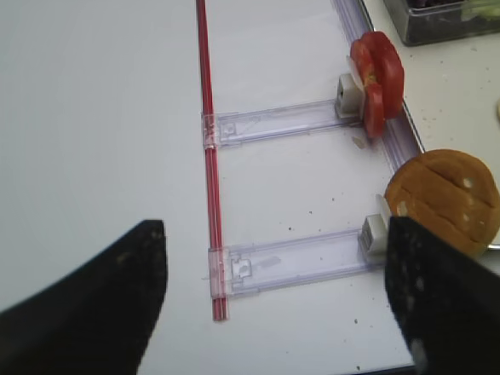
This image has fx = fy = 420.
the thin red strip L/R: left
the thin red strip depth from viewpoint: 15 inches
